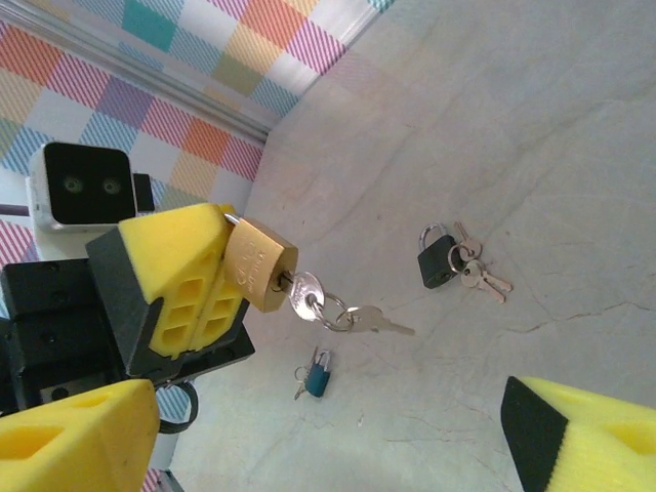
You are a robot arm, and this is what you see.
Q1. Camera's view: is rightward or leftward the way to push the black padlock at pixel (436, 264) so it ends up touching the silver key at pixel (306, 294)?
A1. Leftward

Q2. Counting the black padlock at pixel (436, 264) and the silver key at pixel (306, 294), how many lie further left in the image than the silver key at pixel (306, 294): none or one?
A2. None

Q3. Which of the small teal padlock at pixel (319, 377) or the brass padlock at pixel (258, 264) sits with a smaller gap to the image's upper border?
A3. The brass padlock

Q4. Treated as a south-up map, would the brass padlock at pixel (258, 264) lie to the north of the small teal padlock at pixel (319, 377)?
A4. No

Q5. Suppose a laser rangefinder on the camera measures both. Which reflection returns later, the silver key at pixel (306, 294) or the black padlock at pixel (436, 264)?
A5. The black padlock

